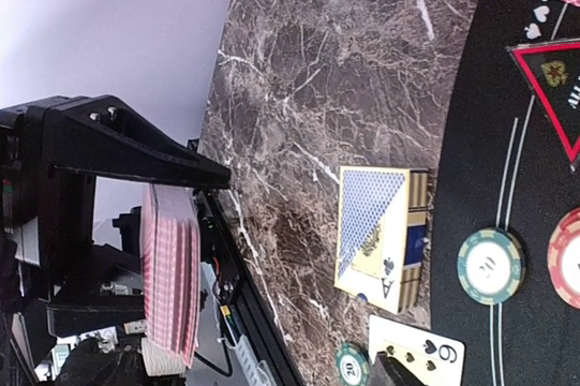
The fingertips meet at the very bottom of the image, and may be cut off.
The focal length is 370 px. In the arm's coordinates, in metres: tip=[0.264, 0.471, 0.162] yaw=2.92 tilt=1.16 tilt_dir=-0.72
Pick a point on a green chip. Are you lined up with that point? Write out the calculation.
Green chip: at (490, 256)
Spot straight below the gripper: (497, 292)
Gap right in the image: about -0.005 m
Gap up in the image: about 0.018 m
Image right, in the arm's axes = (cos(yaw), sin(yaw)) = (cos(2.92), sin(2.92)) = (-0.976, 0.220)
Image up, in the arm's axes = (-sin(yaw), cos(yaw)) = (-0.220, -0.976)
Move = gap right * image right + gap up * image up = -0.005 * (-0.976, 0.220) + 0.018 * (-0.220, -0.976) = (0.001, -0.019) m
Goal = tip + move = (0.264, 0.471) + (0.001, -0.019) = (0.265, 0.452) m
Distance to move = sqrt(0.001^2 + (-0.019)^2) = 0.019 m
Lined up (within 0.02 m)? 0.019 < 0.02, so yes
